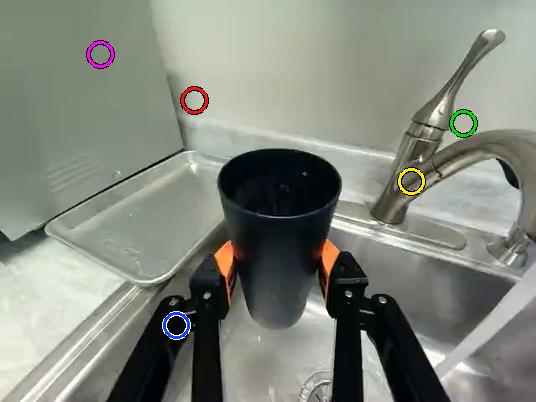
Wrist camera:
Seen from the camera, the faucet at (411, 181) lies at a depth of 272 mm.
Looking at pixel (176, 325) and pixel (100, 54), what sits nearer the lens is pixel (176, 325).
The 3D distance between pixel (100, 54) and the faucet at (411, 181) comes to 493 mm.
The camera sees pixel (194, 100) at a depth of 480 mm.
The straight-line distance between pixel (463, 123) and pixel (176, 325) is 480 mm.
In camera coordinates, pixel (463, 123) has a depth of 329 mm.
